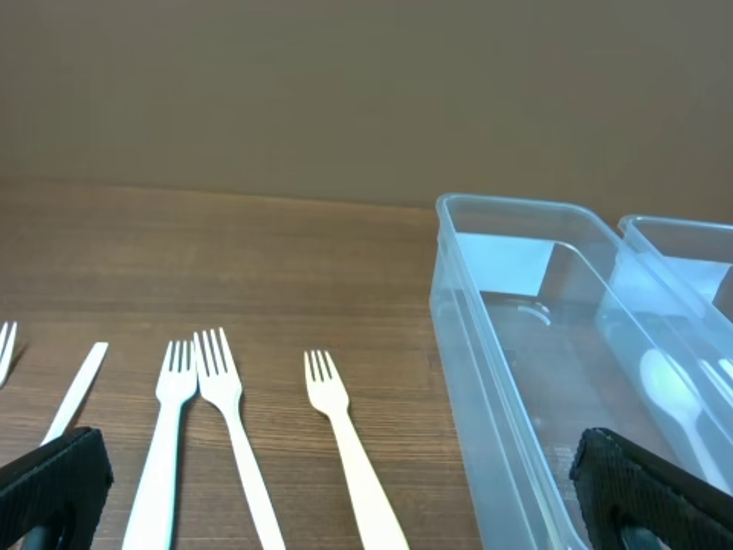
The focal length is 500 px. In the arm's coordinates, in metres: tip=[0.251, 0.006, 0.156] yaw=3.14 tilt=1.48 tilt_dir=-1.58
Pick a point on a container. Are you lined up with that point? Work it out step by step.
Container: at (578, 346)
Going straight down, the gripper lands: below the picture
Gap right in the picture ≈ 0.211 m
Gap up in the picture ≈ 0.257 m
Picture right, in the arm's axes = (cos(yaw), sin(yaw)) = (cos(3.14), sin(3.14)) = (-1.000, 0.002)
Picture up, in the arm's axes = (-sin(yaw), cos(yaw)) = (-0.002, -1.000)
Move = gap right · picture right + gap up · picture up = 0.211 · (-1.000, 0.002) + 0.257 · (-0.002, -1.000) = (-0.212, -0.257) m
Target = tip + move = (0.251, 0.006) + (-0.212, -0.257) = (0.039, -0.251) m
Distance to move = √((-0.212)² + (-0.257)²) = 0.333 m
Lined up (within 0.02 m)? 0.333 ≥ 0.02, so no
